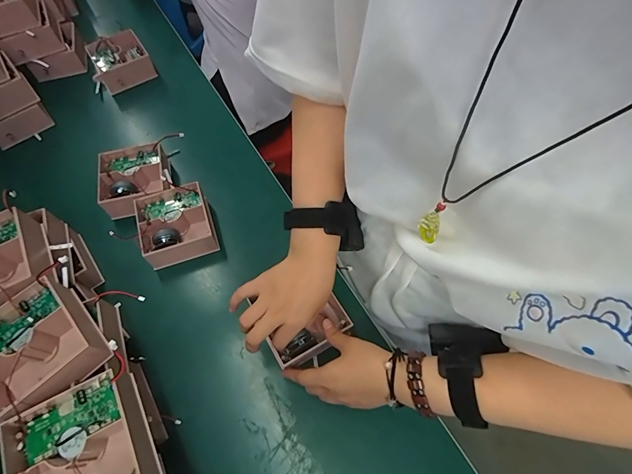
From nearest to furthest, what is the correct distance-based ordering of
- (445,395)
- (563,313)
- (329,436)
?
(563,313)
(445,395)
(329,436)

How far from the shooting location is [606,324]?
0.661 feet

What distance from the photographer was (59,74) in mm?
676

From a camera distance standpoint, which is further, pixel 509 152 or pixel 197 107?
pixel 197 107

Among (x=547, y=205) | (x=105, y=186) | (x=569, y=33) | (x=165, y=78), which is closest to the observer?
(x=569, y=33)

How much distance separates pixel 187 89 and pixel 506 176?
702 mm

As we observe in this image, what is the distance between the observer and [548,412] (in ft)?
0.908

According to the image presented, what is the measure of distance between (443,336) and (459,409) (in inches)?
2.94

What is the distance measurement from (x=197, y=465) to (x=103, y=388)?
0.519 ft

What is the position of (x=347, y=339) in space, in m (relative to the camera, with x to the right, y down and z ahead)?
(0.033, 0.114, 0.401)

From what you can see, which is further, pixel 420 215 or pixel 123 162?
pixel 123 162

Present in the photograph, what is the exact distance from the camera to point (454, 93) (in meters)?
0.196

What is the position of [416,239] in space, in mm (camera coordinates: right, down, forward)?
(80, 2, 296)

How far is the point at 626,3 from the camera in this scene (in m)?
0.134

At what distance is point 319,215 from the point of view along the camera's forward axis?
369 mm

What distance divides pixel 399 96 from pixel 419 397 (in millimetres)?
254

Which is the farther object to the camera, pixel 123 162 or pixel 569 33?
pixel 123 162

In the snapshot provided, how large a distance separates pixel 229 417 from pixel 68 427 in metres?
0.187

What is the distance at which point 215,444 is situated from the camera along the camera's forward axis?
16.22 inches

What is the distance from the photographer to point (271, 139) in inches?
35.87

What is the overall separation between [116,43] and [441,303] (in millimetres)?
744

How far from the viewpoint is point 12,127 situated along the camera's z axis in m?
0.587

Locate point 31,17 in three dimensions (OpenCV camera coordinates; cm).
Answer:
(-51.4, -39.6, 59.5)
